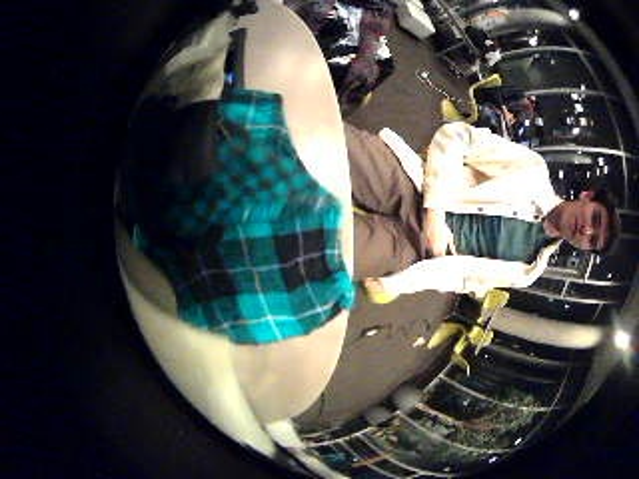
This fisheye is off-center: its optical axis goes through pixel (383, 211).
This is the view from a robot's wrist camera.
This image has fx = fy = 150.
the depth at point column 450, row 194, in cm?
Somewhere near 40.0 cm.
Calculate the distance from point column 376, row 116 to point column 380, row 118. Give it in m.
roughly 0.038 m
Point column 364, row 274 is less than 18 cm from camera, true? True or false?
False
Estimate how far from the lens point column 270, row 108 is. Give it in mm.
88 mm or so.
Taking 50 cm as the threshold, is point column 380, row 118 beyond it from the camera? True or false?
True
